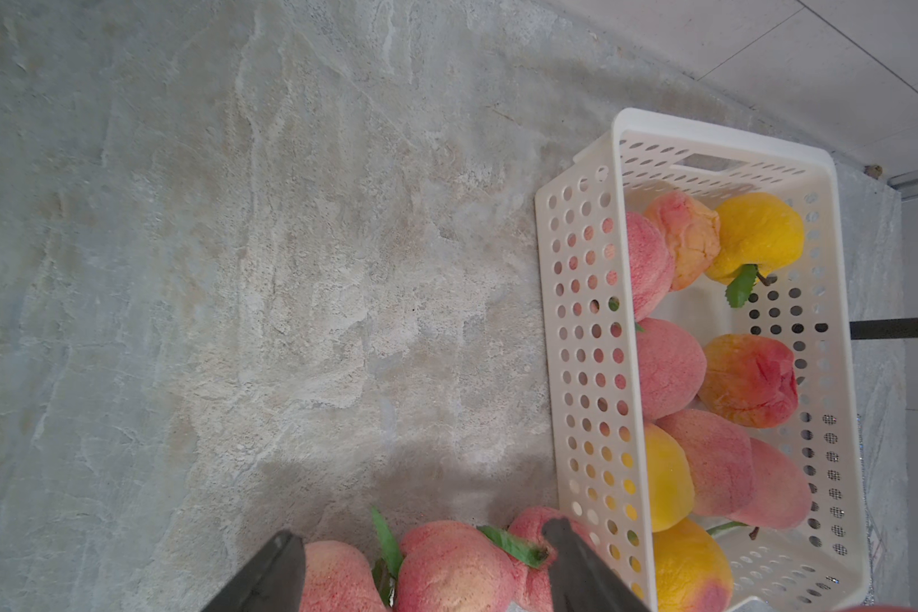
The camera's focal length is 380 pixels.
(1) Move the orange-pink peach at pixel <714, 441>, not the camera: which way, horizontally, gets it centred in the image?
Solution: left
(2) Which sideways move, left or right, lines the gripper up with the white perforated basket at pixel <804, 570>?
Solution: right
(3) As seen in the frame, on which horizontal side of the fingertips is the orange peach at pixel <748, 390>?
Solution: right
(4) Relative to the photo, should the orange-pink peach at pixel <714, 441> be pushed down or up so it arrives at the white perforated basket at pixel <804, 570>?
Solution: down
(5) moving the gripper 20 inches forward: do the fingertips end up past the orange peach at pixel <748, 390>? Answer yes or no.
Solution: Yes
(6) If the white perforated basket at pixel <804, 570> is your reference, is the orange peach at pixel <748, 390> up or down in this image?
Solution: up
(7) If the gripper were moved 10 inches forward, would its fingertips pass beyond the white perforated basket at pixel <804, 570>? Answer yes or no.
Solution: Yes
